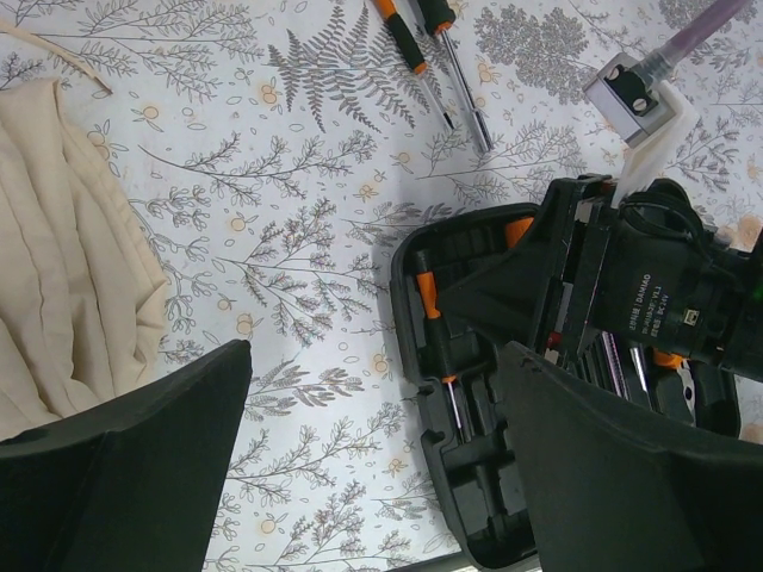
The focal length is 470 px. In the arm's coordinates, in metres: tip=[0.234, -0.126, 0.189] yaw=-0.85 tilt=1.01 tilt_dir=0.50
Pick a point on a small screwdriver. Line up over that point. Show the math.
Small screwdriver: at (403, 38)
Where the gripper would land: (289, 342)
Offset right in the image: about 0.078 m
Offset up in the image: about 0.230 m
Image right, in the arm's axes = (cos(yaw), sin(yaw)) = (cos(-0.85), sin(-0.85)) = (0.660, -0.751)
Image up, in the arm's axes = (-sin(yaw), cos(yaw)) = (0.751, 0.660)
Move = offset right * image right + offset up * image up = 0.078 * (0.660, -0.751) + 0.230 * (0.751, 0.660) = (0.224, 0.093) m
Target = tip + move = (0.234, -0.126) + (0.224, 0.093) = (0.458, -0.033) m
Length of the move = sqrt(0.224^2 + 0.093^2) = 0.243 m
Lined up before moving (within 0.02 m)? 0.243 >= 0.02, so no
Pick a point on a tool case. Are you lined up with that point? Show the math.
Tool case: at (470, 459)
Where the gripper would land: (289, 342)
Offset right in the image: about 0.131 m
Offset up in the image: about -0.086 m
Image right, in the arm's axes = (cos(yaw), sin(yaw)) = (cos(-0.85), sin(-0.85)) = (0.660, -0.751)
Image up, in the arm's axes = (-sin(yaw), cos(yaw)) = (0.751, 0.660)
Move = offset right * image right + offset up * image up = 0.131 * (0.660, -0.751) + (-0.086) * (0.751, 0.660) = (0.022, -0.155) m
Target = tip + move = (0.234, -0.126) + (0.022, -0.155) = (0.256, -0.281) m
Length of the move = sqrt(0.022^2 + (-0.155)^2) = 0.157 m
Lined up (within 0.02 m)? 0.157 >= 0.02, so no
